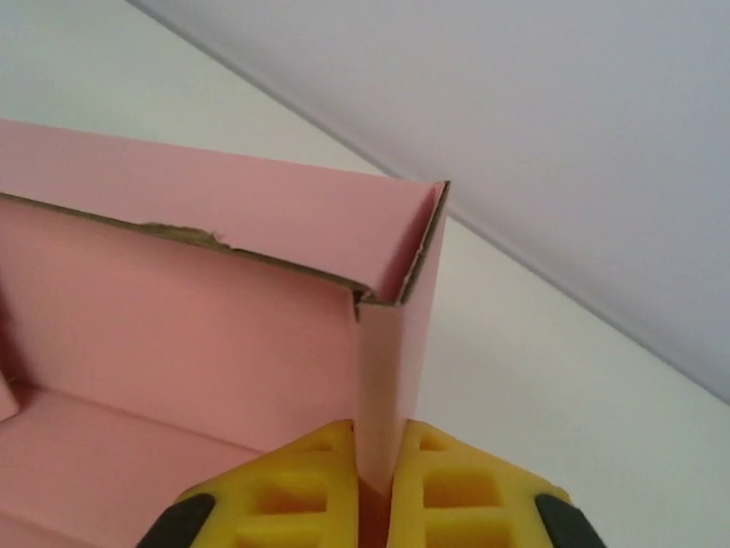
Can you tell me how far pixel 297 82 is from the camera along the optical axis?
0.545 m

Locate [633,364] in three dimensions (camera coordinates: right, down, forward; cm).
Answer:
(28.5, 9.7, 47.2)

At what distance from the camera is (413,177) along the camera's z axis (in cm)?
54.3

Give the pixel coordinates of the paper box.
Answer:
(382, 377)

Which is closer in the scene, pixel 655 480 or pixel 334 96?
pixel 655 480

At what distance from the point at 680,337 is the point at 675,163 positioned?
213 mm

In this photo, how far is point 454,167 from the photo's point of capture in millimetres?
513

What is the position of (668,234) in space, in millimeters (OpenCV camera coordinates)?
(302, -39, 442)

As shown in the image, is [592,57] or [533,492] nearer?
[533,492]

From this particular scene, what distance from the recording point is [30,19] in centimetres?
46.0

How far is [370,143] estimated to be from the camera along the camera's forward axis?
540 mm

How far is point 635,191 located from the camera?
433 mm

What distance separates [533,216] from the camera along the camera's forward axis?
1.649ft

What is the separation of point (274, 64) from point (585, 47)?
351 millimetres

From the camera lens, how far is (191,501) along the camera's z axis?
0.062 m

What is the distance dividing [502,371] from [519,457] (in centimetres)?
7.5

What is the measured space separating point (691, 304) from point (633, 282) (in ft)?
0.197

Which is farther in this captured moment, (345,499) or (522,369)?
(522,369)
